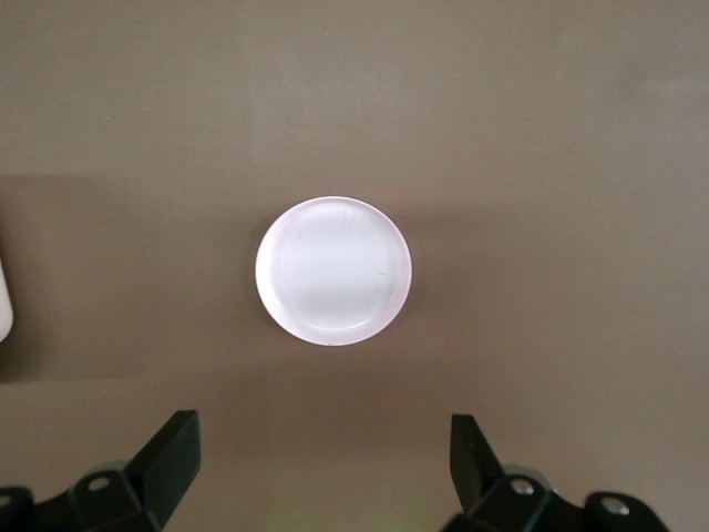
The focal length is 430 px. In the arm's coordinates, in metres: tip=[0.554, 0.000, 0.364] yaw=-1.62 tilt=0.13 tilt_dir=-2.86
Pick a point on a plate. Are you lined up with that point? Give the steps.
Plate: pixel (334, 259)
Spot straight below the gripper: (332, 246)
Offset right in the picture ≈ 0.001 m
Offset up in the picture ≈ -0.016 m
Picture right, in the arm's axes = (cos(yaw), sin(yaw)) = (cos(-1.62), sin(-1.62)) = (-0.049, -0.999)
Picture up, in the arm's axes = (-sin(yaw), cos(yaw)) = (0.999, -0.049)
Move = offset right × picture right + offset up × picture up = 0.001 × (-0.049, -0.999) + (-0.016) × (0.999, -0.049) = (-0.016, 0.000) m
Target = tip + move = (0.554, 0.000) + (-0.016, 0.000) = (0.538, 0.000) m
Length of the move = √((-0.016)² + 0.000²) = 0.016 m
Lined up (within 0.02 m)? 0.016 < 0.02, so yes
